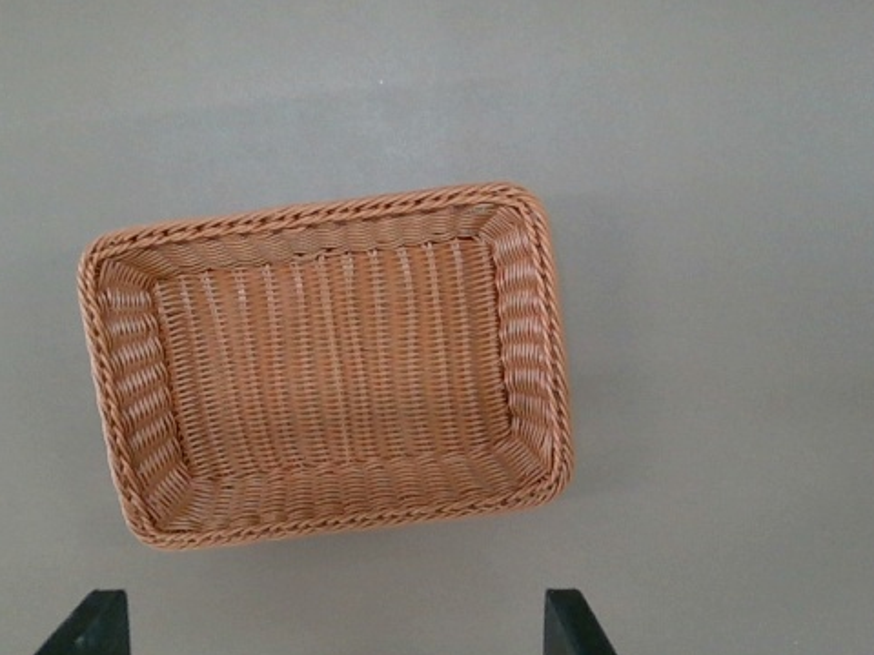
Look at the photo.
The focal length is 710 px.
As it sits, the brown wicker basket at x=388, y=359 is 76 millimetres tall.
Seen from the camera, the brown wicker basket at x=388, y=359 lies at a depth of 568 millimetres.
